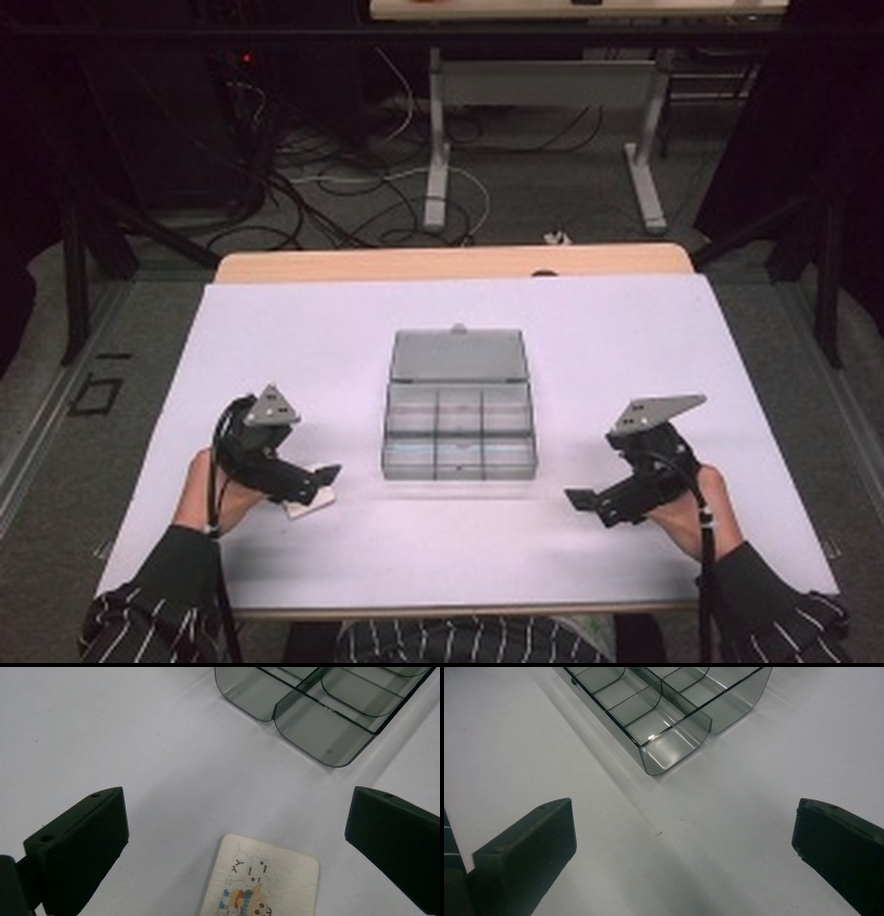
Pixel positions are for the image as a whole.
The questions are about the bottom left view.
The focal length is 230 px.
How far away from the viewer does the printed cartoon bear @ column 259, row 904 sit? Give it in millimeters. It's roughly 121 mm from the lens.
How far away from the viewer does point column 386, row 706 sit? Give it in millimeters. It's roughly 180 mm from the lens.
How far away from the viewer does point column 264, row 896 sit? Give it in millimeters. It's roughly 123 mm from the lens.
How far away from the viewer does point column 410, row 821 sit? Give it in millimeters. It's roughly 67 mm from the lens.
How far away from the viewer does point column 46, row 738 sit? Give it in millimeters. It's roughly 180 mm from the lens.
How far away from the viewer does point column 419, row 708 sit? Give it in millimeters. It's roughly 178 mm from the lens.
